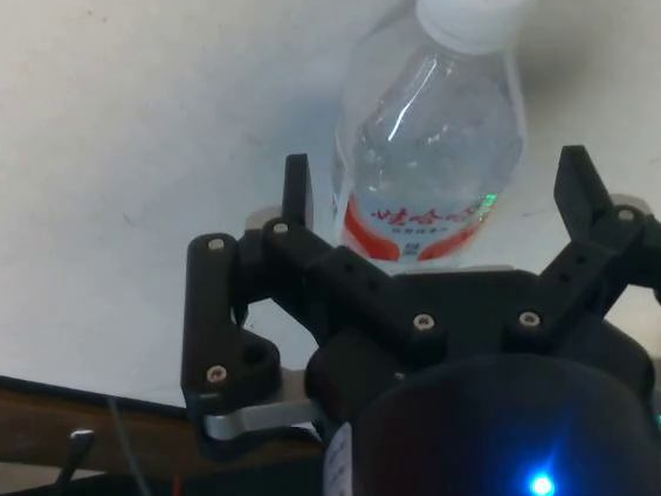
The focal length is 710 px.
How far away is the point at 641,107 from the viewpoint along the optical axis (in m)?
0.29

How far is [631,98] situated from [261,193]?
6.67 inches

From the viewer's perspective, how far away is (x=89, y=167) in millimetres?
322

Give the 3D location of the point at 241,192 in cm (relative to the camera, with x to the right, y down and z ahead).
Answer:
(-4.3, -2.7, 34.5)

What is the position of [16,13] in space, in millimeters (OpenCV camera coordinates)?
(-102, -76, 238)

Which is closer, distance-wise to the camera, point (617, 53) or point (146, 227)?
point (617, 53)

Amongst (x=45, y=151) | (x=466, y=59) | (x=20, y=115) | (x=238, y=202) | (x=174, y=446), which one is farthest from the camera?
(x=174, y=446)

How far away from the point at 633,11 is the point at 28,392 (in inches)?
30.08

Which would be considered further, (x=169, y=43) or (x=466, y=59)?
(x=169, y=43)

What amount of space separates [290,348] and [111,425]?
18.39 inches

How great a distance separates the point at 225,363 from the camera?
0.476 feet

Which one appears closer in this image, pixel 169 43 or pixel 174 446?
pixel 169 43

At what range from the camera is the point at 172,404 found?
0.71 m

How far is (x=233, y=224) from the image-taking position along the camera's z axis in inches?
14.73

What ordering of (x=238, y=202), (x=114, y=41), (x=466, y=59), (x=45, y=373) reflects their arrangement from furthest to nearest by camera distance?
(x=45, y=373)
(x=238, y=202)
(x=114, y=41)
(x=466, y=59)

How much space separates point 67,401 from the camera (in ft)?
2.79

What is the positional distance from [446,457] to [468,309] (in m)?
0.05

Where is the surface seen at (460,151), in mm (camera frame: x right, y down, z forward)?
(41, -30, 224)

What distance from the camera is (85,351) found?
21.68 inches

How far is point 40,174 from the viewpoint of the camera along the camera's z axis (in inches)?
12.80

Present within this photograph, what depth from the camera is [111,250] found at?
0.40m

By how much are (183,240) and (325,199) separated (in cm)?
8.8

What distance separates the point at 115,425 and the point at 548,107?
78.0 centimetres
